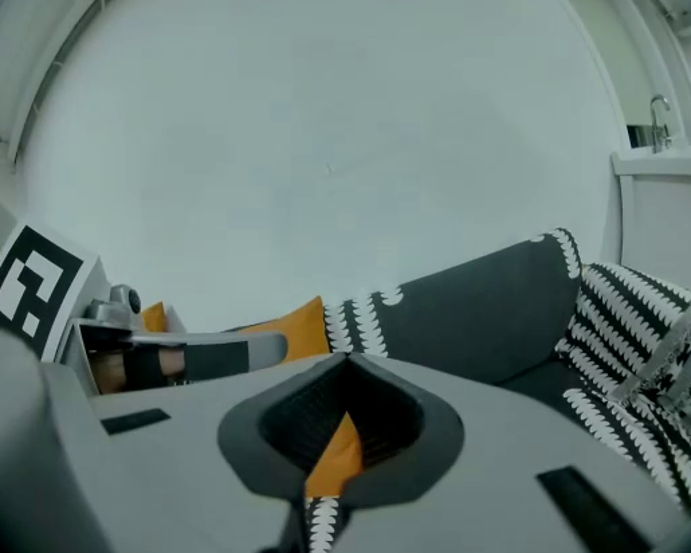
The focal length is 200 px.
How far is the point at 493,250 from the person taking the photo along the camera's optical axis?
40.8 cm

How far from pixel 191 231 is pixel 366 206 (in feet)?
1.547

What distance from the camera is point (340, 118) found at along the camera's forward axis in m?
0.358

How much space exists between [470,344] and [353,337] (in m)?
0.245

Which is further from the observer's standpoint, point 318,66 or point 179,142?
point 179,142

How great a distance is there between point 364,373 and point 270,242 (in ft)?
1.399

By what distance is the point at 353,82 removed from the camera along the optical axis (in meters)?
0.328

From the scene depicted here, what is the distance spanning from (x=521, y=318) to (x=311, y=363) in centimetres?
47.1

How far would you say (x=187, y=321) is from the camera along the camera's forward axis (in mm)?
563

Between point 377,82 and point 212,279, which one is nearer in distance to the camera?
point 377,82

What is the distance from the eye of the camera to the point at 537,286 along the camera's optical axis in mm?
337

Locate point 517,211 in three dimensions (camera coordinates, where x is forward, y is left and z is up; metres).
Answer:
(0.374, -0.407, 0.144)

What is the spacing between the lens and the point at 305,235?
0.445 m

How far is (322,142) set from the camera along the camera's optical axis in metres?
0.379

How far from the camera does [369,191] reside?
1.318 feet

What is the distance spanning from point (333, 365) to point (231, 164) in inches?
20.23

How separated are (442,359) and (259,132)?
2.106 feet

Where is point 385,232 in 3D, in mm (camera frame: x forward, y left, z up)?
(425, -87, 93)

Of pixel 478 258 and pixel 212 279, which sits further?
pixel 212 279

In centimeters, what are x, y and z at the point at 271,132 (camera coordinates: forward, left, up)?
(37.9, 17.2, 32.1)

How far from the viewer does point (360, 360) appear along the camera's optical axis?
0.102 meters
